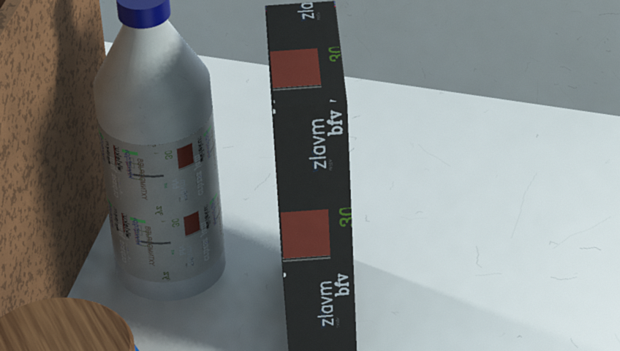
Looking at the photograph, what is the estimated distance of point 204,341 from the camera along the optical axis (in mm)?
1334

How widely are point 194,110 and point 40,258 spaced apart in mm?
128

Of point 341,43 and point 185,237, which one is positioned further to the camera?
point 341,43

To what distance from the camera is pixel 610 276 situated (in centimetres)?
136.5

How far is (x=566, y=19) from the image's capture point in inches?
67.53

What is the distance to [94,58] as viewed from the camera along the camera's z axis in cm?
136.6

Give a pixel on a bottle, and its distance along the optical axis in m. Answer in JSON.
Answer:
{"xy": [159, 157], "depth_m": 1.295}

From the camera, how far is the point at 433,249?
1.391 m

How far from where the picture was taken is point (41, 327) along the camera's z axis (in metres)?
1.164

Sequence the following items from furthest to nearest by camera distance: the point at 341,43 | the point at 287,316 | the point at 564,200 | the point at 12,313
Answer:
the point at 341,43 > the point at 564,200 > the point at 287,316 > the point at 12,313

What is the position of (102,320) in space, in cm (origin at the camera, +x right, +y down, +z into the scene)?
(-10.7, 7.5, 116.6)

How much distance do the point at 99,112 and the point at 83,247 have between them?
12.5cm

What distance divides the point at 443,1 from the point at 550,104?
0.396 ft

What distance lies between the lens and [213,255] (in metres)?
1.361

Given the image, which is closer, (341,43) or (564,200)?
(564,200)

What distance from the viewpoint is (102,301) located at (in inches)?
53.78

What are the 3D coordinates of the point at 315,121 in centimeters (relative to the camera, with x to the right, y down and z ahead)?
(0.3, -2.9, 120.2)

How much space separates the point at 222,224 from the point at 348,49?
0.453 metres
